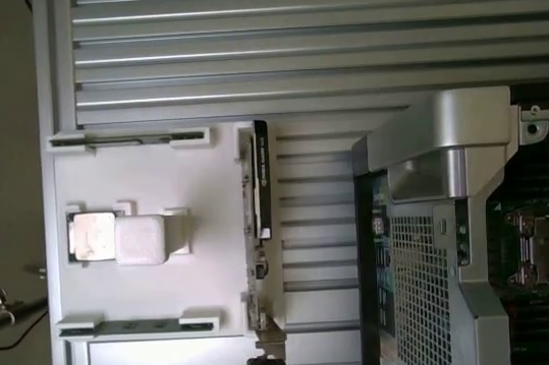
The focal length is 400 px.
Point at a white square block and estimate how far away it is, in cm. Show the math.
Location: (139, 233)
Endpoints: (115, 240), (165, 240)
Span in the image = 165 - 115 = 50 px
Real span ≈ 2.9 cm
Distance from the camera = focal length × real span / span in the image = 400 × 2.9 / 50 = 23.2 cm
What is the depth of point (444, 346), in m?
0.238
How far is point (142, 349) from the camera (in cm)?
38.1
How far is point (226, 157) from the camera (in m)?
0.369
